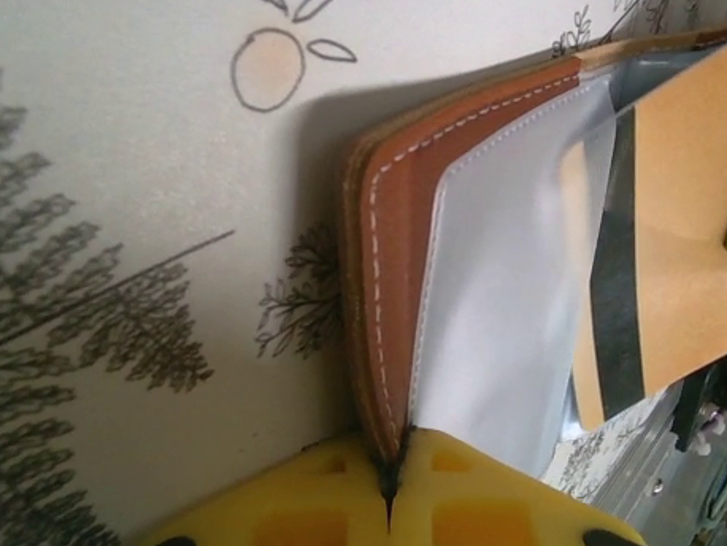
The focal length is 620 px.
Prompt: Say the depth of the spot at pixel <602, 396>. (in millimetres) Number only.
Response: 149

Prompt: How far is the spot at pixel <524, 392> from where the picture was taken, in millimetres? Number only.
Response: 122

Prompt: What is the true 3D distance from the spot at pixel <713, 326> to the spot at pixel <361, 508>, in millimetres? Number only.
Response: 122

Prompt: Please compute the straight-line distance between the spot at pixel <603, 411> and the spot at pixel <251, 265>. (in millimetres) Number only.
Response: 118

Prompt: From the camera, how far is the spot at pixel <251, 265>, in millimetres? Number only.
Response: 66

Prompt: Along the viewing direction, how far away is the spot at pixel <603, 411>, in millimetres? Number only.
Response: 153

Prompt: How far does the spot at pixel <713, 326> lie from the point of view of this shot, in millimetres? Number only.
Response: 153

Prompt: Q: distance between the spot at pixel <524, 392> and the spot at pixel <180, 392>, in millimetres? Number only.
Response: 77

